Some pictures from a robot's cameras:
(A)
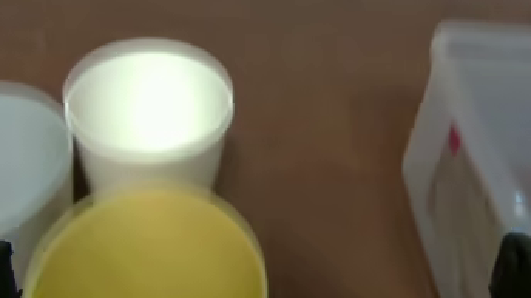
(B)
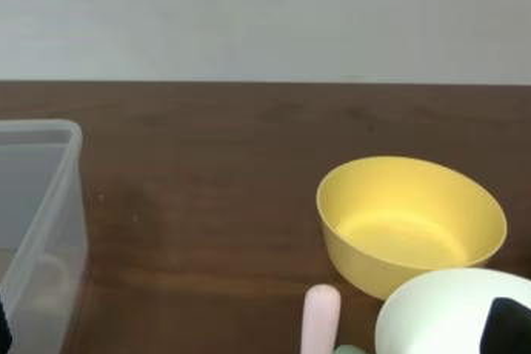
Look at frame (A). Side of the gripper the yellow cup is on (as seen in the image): left
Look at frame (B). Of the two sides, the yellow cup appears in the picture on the right.
